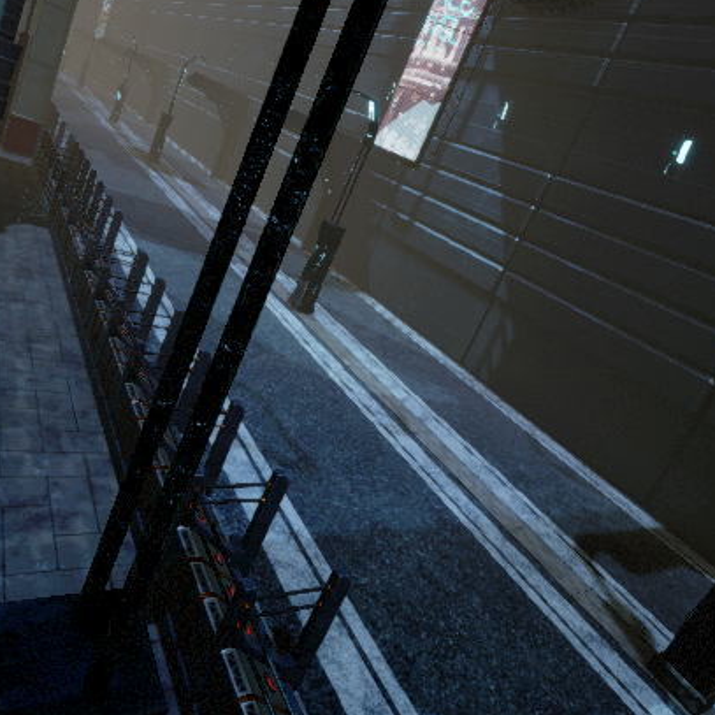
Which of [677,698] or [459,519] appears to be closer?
[677,698]

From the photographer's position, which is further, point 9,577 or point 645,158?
point 645,158

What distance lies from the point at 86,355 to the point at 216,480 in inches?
123

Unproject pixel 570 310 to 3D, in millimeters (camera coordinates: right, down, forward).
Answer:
(5257, -1246, 14018)

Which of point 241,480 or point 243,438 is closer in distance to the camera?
point 241,480

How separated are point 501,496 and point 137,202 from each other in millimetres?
14895

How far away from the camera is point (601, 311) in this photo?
13395 millimetres

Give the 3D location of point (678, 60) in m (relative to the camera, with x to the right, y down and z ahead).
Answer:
(7.47, -6.94, 12.54)

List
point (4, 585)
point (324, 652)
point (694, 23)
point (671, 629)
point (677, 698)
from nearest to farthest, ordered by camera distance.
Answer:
point (4, 585), point (324, 652), point (677, 698), point (671, 629), point (694, 23)

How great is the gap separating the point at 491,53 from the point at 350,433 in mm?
13664

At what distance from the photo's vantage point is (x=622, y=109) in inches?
537

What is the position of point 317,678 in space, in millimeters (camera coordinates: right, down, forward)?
(-368, 2804, 5318)

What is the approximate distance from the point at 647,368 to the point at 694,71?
6.79 meters

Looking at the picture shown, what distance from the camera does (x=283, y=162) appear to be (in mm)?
26216

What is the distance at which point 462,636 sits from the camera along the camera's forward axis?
661 centimetres

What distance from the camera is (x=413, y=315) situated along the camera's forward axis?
18.5 m

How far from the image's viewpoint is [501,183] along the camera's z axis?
16.0 metres

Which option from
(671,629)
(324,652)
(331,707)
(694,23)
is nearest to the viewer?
(331,707)

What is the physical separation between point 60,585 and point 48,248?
28.6 feet

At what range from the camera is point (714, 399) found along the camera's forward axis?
37.7 feet

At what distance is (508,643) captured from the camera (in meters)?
6.84

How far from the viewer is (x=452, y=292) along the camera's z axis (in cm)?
1733

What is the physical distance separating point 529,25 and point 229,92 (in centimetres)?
1849
